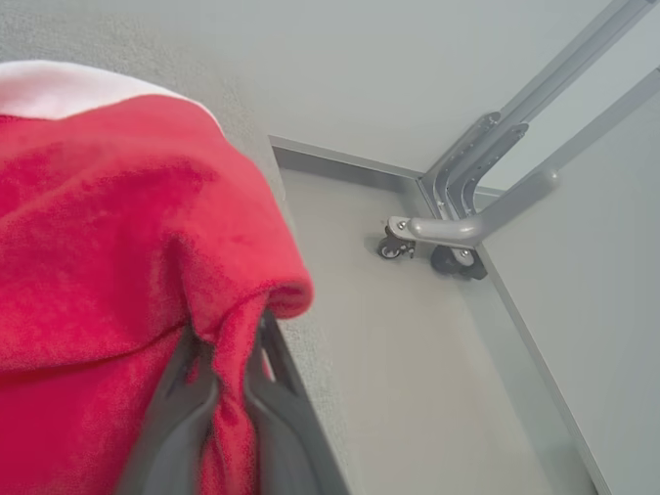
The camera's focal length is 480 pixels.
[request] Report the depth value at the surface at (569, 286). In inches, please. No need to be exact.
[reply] 31 in.
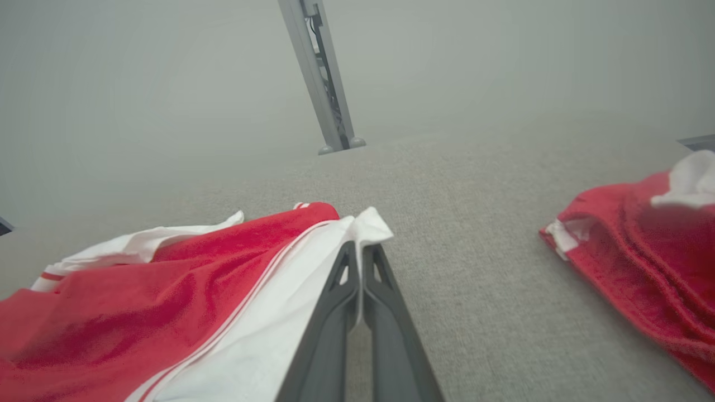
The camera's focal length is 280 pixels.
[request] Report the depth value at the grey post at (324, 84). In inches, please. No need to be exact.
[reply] 23 in.
